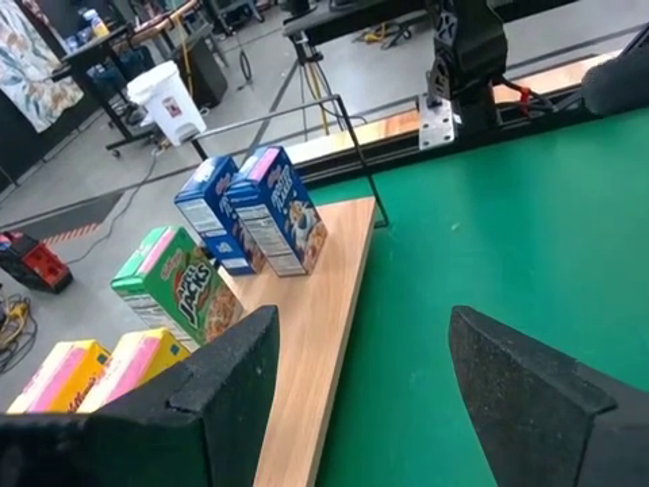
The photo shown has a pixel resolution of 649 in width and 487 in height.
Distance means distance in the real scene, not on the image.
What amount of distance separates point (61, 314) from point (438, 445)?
2627 mm

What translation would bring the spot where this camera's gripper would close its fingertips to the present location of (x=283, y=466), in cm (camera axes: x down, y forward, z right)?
(14.6, 21.4, -4.1)

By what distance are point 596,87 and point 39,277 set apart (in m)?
2.949

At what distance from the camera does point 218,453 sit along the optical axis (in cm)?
6.5

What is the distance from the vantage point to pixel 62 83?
5.207 metres

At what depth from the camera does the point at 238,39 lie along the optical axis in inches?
206.08

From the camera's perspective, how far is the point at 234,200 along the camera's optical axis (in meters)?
0.429

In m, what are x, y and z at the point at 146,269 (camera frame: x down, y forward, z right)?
(0.022, 0.369, -0.150)

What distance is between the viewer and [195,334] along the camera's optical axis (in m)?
0.406

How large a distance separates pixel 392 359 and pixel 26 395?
0.290 meters

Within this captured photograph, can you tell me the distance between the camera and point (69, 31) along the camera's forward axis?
346.9cm

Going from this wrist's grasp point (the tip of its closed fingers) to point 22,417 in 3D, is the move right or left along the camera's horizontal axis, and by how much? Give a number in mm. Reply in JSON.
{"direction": "left", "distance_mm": 35}

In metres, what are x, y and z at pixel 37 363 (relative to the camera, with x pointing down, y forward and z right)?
(0.598, 2.165, -1.436)

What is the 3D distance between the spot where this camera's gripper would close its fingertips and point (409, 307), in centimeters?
34.9

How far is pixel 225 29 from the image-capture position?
525.9 cm

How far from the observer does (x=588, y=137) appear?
0.534m

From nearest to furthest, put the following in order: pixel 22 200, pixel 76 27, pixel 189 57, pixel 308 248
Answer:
1. pixel 308 248
2. pixel 76 27
3. pixel 189 57
4. pixel 22 200

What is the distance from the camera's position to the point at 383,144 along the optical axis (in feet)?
2.264

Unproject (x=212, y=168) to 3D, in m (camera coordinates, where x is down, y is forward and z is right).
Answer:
(-0.082, 0.481, -0.122)

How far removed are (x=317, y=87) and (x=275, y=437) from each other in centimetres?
106.1

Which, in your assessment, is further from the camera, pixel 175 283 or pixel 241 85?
pixel 241 85

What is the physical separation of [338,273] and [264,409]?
37.0cm

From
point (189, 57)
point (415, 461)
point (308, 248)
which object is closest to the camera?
point (415, 461)

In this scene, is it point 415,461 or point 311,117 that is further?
point 311,117

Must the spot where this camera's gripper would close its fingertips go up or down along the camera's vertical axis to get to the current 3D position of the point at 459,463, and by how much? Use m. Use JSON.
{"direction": "down", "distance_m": 0.143}

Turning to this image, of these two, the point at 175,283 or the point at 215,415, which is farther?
the point at 175,283

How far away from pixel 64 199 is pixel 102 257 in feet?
5.039
